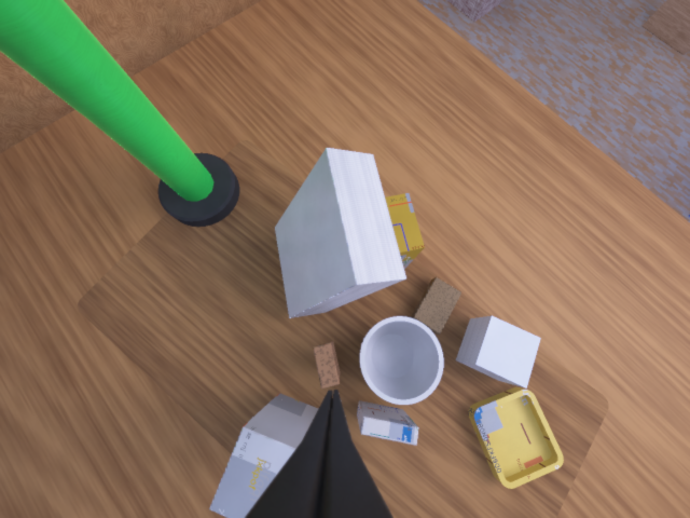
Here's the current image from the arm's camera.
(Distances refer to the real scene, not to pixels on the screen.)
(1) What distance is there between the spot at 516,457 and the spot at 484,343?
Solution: 4.9 inches
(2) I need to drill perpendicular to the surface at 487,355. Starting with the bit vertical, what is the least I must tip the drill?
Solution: 0 deg
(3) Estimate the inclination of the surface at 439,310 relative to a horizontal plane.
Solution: 0 deg
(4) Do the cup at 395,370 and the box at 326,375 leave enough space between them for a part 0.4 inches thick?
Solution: Yes
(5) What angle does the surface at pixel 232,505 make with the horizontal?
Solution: 0 deg
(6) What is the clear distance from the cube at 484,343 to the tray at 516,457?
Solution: 0.5 inches
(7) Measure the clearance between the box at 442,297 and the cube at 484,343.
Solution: 1.0 inches
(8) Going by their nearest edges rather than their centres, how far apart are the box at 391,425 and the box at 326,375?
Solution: 1.4 inches
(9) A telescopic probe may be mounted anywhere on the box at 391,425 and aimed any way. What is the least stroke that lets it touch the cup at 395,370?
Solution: 0.5 inches
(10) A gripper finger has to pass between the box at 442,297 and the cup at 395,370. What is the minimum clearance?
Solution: 0.5 inches
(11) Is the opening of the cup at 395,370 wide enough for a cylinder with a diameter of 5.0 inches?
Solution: No
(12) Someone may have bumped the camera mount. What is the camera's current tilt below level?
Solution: 75 deg
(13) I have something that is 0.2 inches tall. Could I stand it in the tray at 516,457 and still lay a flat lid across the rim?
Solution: Yes
